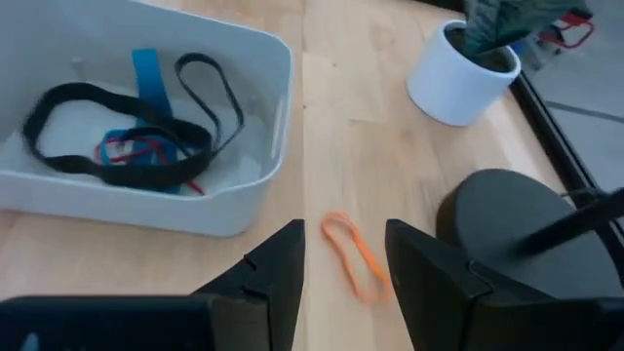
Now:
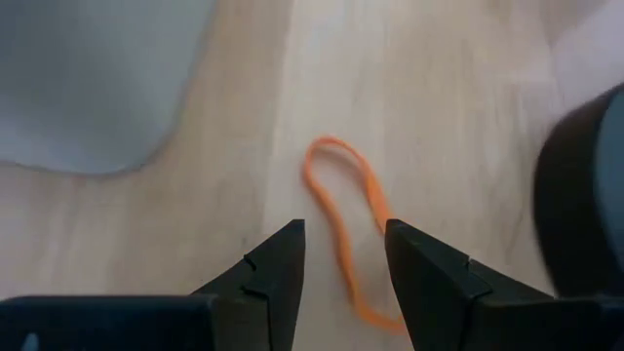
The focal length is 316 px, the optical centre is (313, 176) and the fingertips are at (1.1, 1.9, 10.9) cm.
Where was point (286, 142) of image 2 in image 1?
[311, 216]
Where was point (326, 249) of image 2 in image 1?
[338, 268]
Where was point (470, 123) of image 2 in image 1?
[401, 201]
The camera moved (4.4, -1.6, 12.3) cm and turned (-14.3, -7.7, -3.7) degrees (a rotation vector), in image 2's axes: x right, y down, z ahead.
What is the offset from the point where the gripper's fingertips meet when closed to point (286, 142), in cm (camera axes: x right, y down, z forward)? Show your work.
Match in image 1: (311, 216)
Lens distortion: small
With the camera's turn undone = (311, 216) rotated by (14.3, 7.7, 3.7) degrees = (354, 138)
Shift in x = 354 - 286 = 68 px
Pixels from centre = 354 - 313 = 41 px
Depth = (focal length * move right - pixels from centre * move ahead) / shift = (316 * 4.4 - 41 * 12.3) / 68 = (1390.4 - 504.3) / 68 = 886.1 / 68 = 13.0 cm
Right of the camera = (x - centre x) * depth / focal length = (286 - 313) * 13.0 / 316 = -1.1 cm
Down from the camera = (y - centre y) * depth / focal length = (142 - 176) * 13.0 / 316 = -1.4 cm
Offset = (right, down, depth) - fingertips = (-1.1, -1.4, 13.0) - (1.1, 1.9, 10.9) = (-2.2, -3.3, 2.1) cm
Between the fingers? no
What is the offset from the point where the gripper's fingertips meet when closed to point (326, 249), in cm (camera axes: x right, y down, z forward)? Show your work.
Match in image 1: (338, 268)
Lens distortion: small
With the camera's turn undone = (338, 268) rotated by (14.3, 7.7, 3.7) degrees = (376, 190)
Shift in y = 190 - 249 = -59 px
Pixels from centre = 190 - 176 = 14 px
Depth = (focal length * move down - pixels from centre * move ahead) / shift = (316 * (-1.6) - 14 * 12.3) / (-59) = (-505.6 - 172.2) / (-59) = -677.8 / (-59) = 11.5 cm
Right of the camera = (x - centre x) * depth / focal length = (326 - 313) * 11.5 / 316 = 0.5 cm
Down from the camera = (y - centre y) * depth / focal length = (249 - 176) * 11.5 / 316 = 2.7 cm
Offset = (right, down, depth) - fingertips = (0.5, 2.7, 11.5) - (1.1, 1.9, 10.9) = (-0.6, 0.8, 0.6) cm
Between the fingers? yes
